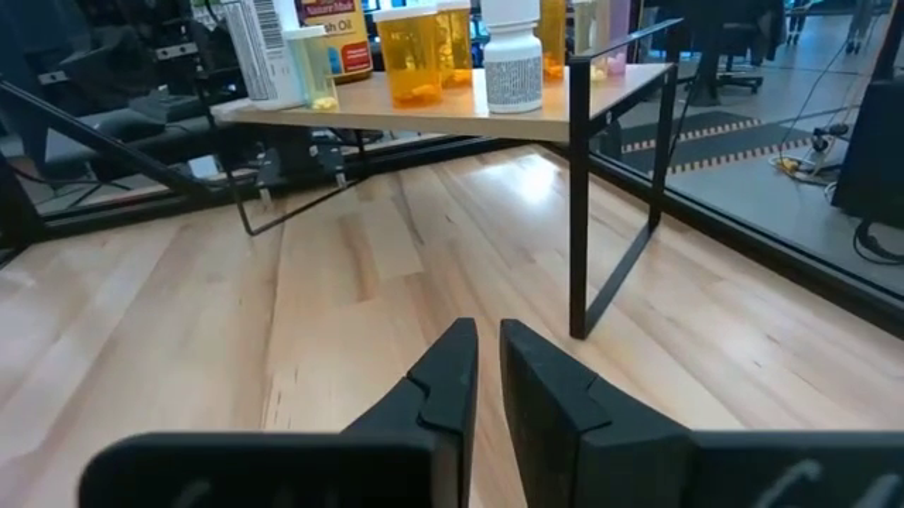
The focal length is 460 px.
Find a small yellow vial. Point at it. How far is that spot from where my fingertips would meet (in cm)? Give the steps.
Where the fingertips would meet: at (493, 332), depth ≈ 10.9 cm
Small yellow vial: at (406, 23), depth ≈ 31.5 cm
Ahead = object depth − fingertip depth = 31.5 − 10.9 = 20.6 cm
Right of the fingertips ≈ -4.0 cm
Down from the fingertips ≈ -17.8 cm
Straight-line distance = √(ahead² + right² + down²) = √(20.6² + (-4.0)² + (-17.8)²) = 27.5 cm
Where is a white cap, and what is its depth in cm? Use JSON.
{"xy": [315, 30], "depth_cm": 35.8}
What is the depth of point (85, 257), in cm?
53.9
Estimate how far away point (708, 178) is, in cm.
254.6
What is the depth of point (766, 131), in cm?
310.1
